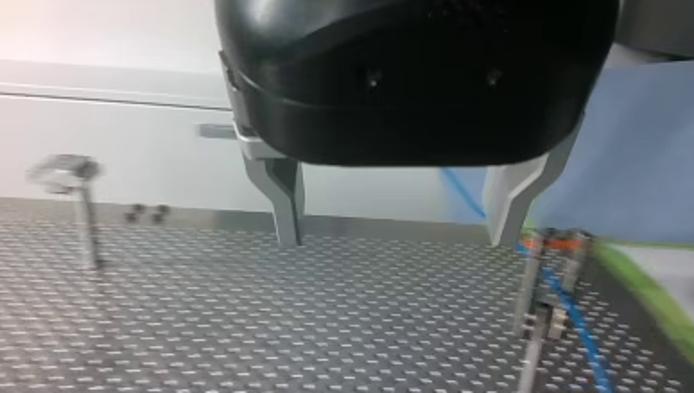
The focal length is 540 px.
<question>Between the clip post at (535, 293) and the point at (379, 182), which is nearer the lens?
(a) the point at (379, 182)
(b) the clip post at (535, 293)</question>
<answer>(b) the clip post at (535, 293)</answer>
